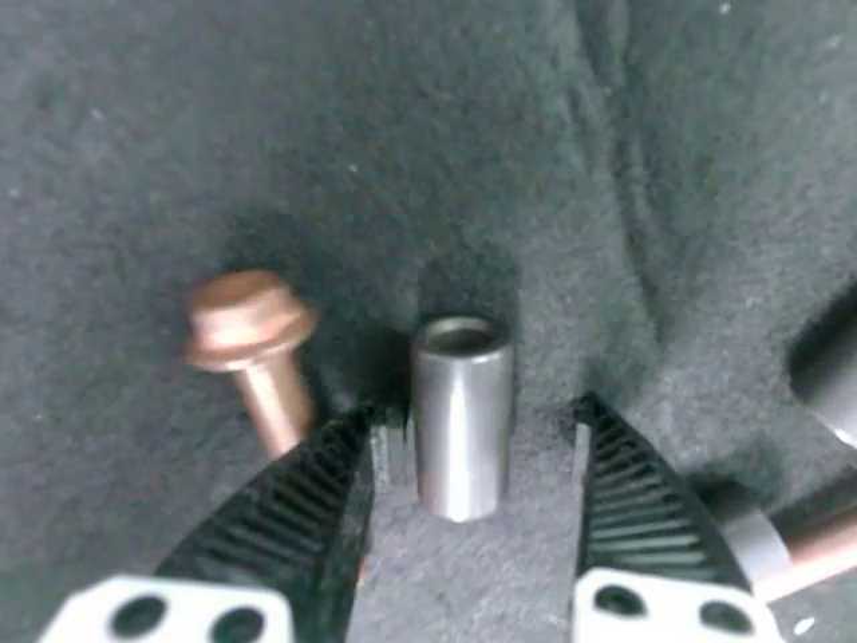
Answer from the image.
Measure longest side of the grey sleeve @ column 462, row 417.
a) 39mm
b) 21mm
a) 39mm
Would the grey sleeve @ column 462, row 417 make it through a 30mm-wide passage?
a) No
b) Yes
b) Yes
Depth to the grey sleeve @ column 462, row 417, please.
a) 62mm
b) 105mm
b) 105mm
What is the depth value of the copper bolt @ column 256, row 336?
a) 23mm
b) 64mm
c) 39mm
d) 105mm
d) 105mm
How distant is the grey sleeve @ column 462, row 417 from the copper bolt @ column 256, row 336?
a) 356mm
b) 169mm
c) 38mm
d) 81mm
c) 38mm
